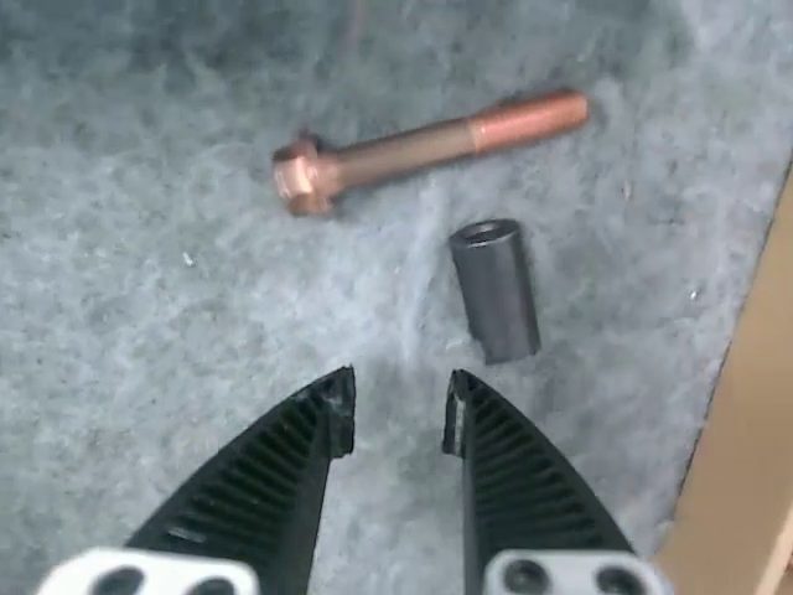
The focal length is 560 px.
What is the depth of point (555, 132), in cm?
14.0
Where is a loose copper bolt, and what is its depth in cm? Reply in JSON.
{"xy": [421, 149], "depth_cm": 13.3}
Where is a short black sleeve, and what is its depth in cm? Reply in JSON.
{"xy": [496, 289], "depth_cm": 14.5}
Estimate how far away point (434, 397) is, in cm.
16.3
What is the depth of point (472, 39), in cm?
13.5
